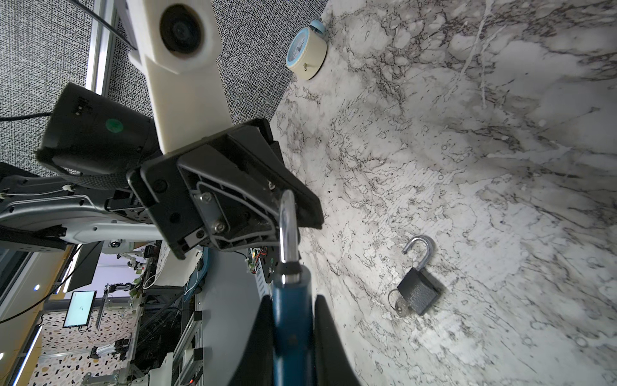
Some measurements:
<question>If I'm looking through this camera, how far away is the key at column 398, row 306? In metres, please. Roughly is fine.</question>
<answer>0.23 m</answer>
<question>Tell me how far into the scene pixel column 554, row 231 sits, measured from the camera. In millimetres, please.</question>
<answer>159 mm</answer>
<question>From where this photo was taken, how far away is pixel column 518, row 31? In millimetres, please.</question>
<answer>201 mm</answer>
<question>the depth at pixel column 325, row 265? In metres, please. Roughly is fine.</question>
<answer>0.33 m</answer>
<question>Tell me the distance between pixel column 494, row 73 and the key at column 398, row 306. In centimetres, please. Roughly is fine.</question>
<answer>24 cm</answer>
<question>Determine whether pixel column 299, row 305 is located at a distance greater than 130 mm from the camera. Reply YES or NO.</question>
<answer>NO</answer>
